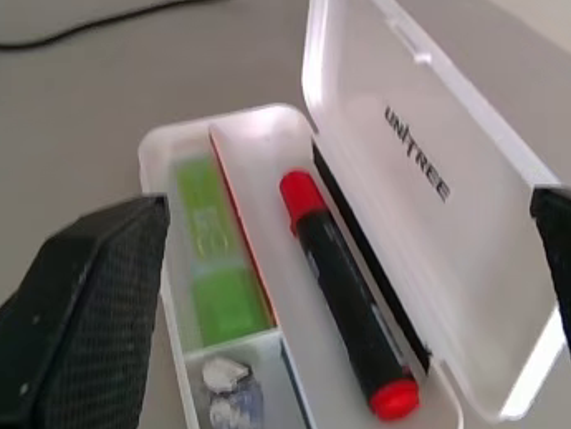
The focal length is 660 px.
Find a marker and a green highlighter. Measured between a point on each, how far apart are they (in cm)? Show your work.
Marker: at (393, 393), depth ≈ 21.4 cm
Green highlighter: at (227, 290), depth ≈ 25.3 cm
Offset across the image ≈ 6.4 cm
Depth offset = 25.3 − 21.4 = 3.9 cm
Distance = √(offset across the image² + depth offset²) = √(6.4² + 3.9²) = 7.5 cm
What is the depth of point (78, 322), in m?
0.066
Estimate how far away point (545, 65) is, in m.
0.398
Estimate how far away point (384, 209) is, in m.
0.270
